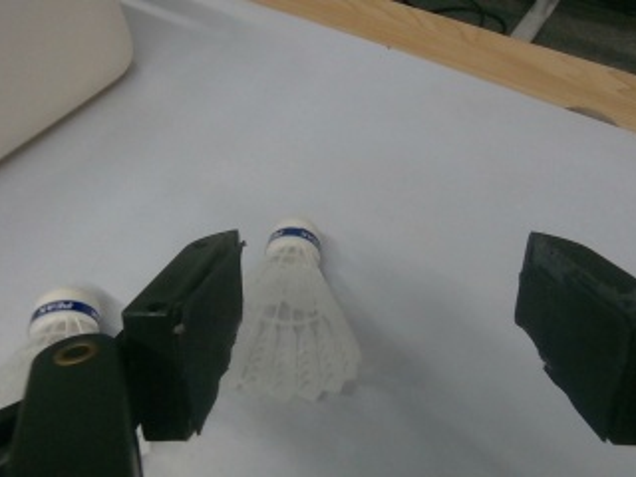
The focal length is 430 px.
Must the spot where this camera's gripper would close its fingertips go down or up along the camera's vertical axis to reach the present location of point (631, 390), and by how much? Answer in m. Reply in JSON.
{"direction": "down", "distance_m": 0.017}

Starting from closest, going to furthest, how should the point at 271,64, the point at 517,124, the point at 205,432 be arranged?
the point at 205,432, the point at 517,124, the point at 271,64

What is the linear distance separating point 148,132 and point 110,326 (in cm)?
13.0

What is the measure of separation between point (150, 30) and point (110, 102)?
0.085 metres

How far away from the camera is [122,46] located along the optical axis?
0.936 feet

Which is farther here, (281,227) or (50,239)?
(50,239)

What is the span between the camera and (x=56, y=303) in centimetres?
18.3

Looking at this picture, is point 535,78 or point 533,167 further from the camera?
point 535,78

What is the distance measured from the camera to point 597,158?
0.831 feet

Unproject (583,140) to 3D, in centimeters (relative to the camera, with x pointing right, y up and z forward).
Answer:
(16.6, 6.2, 26.1)

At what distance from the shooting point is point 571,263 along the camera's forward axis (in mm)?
78

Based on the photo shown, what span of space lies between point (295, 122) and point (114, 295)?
147mm

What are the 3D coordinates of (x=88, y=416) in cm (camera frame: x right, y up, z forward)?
(-2.8, -2.2, 5.4)

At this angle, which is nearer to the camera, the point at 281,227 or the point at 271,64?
the point at 281,227

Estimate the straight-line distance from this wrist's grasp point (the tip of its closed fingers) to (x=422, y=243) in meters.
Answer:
0.120

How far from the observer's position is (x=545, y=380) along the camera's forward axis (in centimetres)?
18.3

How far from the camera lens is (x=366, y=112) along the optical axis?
281 millimetres

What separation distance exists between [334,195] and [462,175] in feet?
0.248

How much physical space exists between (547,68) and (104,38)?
1.052 feet

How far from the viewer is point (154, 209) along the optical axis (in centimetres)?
24.2

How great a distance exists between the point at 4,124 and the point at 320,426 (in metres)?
0.233

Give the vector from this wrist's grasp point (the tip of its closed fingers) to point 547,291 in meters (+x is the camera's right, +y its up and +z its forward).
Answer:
(0.032, -0.004, -0.028)

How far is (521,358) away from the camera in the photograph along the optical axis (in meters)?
0.189

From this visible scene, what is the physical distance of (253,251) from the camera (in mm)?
225

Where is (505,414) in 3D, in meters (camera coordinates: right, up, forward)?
(0.078, -0.073, 0.176)

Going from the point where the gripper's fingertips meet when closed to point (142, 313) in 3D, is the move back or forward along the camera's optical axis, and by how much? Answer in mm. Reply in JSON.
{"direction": "back", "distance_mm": 43}

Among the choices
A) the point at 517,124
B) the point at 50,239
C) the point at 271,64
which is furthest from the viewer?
the point at 271,64
